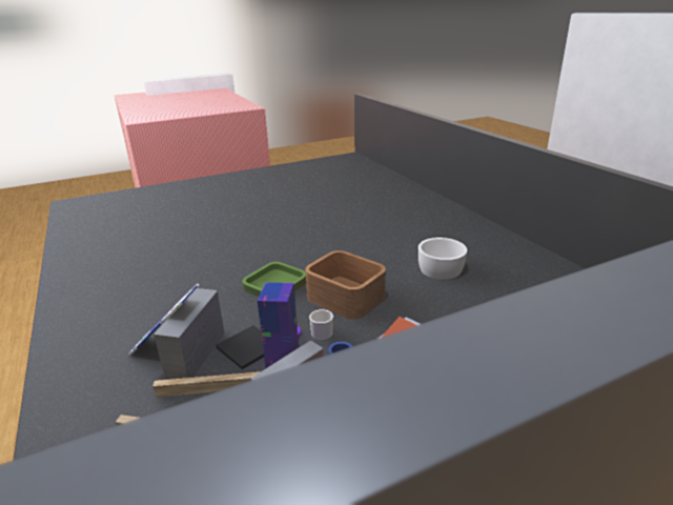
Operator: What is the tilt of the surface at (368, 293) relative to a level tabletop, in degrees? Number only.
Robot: 90
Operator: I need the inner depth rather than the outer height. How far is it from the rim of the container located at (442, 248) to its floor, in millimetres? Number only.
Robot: 47
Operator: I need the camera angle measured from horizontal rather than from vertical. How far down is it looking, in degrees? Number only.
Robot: 28
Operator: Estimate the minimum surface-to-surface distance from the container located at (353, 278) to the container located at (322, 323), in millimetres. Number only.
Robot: 40
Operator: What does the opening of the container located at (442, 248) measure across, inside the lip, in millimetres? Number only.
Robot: 87
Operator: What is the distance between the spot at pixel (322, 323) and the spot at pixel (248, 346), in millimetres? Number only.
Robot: 125
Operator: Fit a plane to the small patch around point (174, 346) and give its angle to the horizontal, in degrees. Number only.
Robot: 90
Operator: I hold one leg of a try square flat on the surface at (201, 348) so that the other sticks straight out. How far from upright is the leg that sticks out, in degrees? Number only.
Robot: 90
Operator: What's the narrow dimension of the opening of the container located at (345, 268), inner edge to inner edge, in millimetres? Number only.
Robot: 93
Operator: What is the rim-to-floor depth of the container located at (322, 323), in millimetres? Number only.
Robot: 31
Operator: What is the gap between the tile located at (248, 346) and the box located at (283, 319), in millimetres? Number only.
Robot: 10
